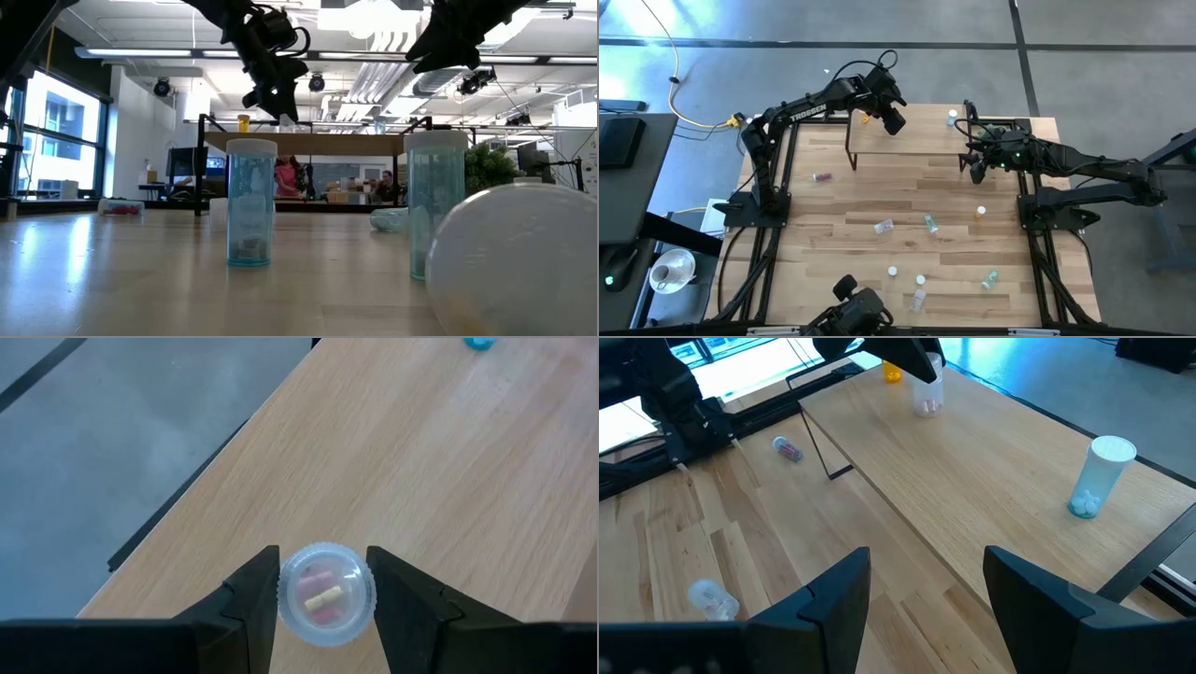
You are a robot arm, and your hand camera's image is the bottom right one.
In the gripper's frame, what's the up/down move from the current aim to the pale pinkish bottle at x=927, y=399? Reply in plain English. Aligning the fingers with the pale pinkish bottle at x=927, y=399, as seen in the wrist camera, takes a vertical move of 5.0 cm up.
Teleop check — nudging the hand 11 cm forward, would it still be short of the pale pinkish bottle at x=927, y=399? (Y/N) Y.
